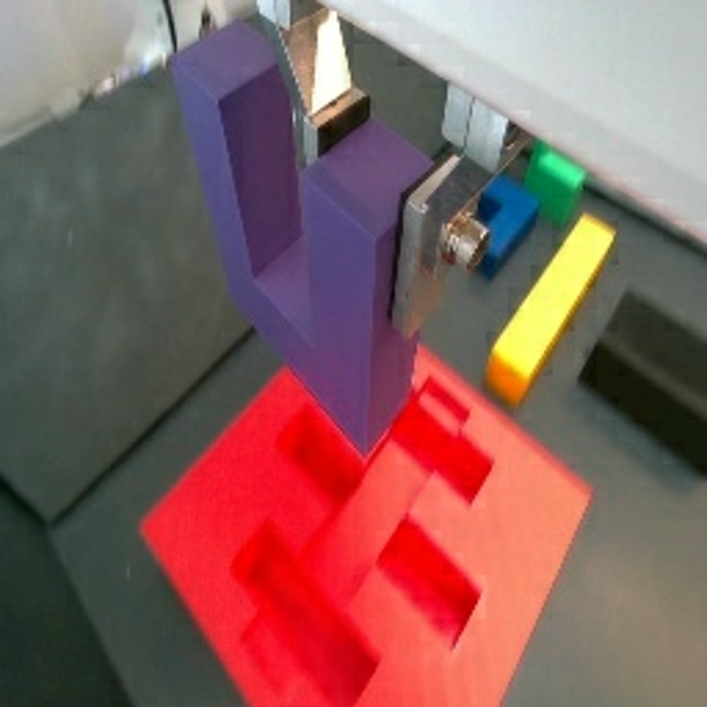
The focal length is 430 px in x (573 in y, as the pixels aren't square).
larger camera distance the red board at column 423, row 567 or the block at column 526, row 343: block
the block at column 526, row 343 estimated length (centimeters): 20.3
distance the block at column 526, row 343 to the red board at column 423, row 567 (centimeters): 18.1
